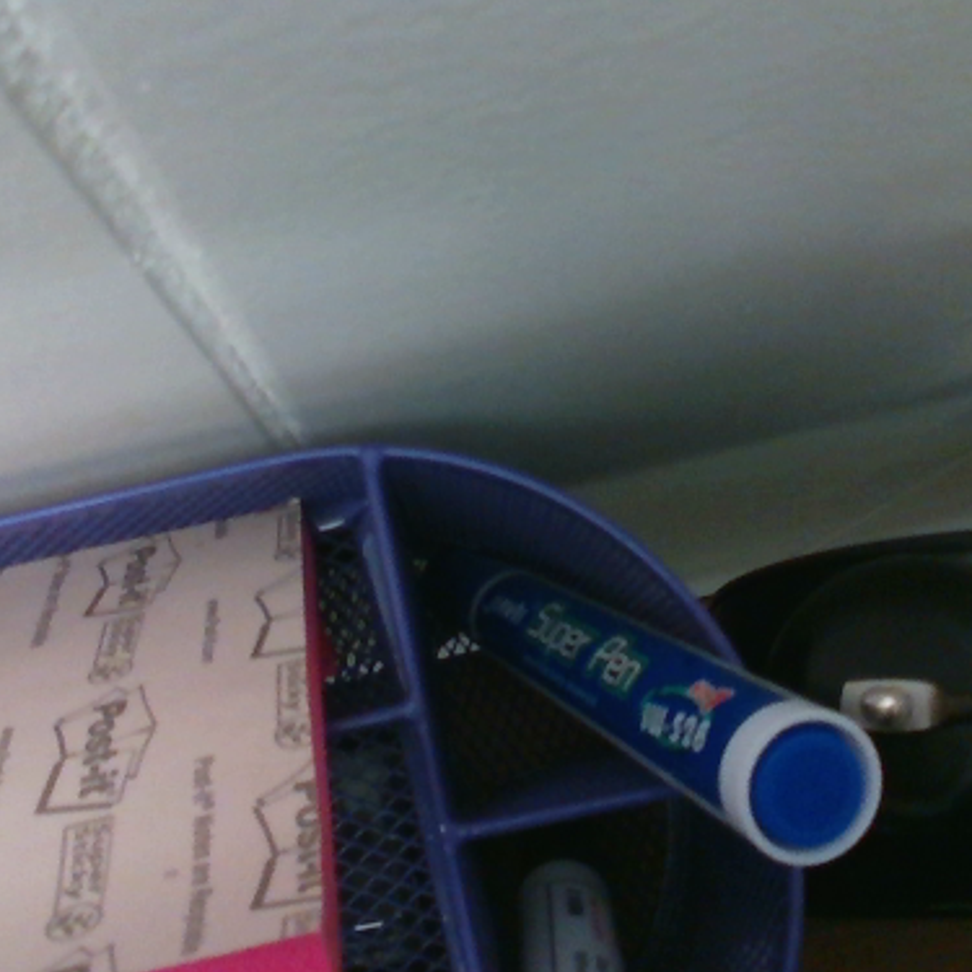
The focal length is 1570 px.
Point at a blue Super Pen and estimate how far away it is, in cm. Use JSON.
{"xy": [672, 714], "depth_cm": 19.8}
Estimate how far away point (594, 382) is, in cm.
24.2
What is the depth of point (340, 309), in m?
0.17
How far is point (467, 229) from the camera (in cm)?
15.9
